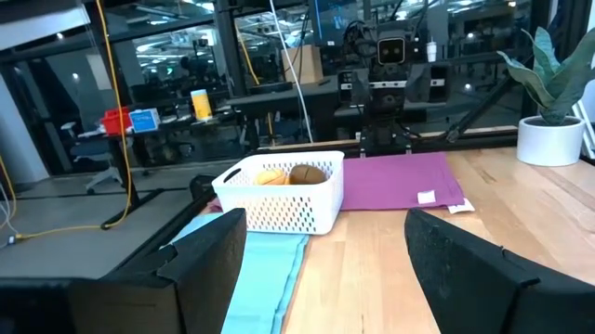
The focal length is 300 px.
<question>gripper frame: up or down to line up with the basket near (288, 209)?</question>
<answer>down</answer>
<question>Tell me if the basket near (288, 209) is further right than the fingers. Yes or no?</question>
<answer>No.</answer>
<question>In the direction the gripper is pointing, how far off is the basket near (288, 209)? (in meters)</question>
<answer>0.290</answer>
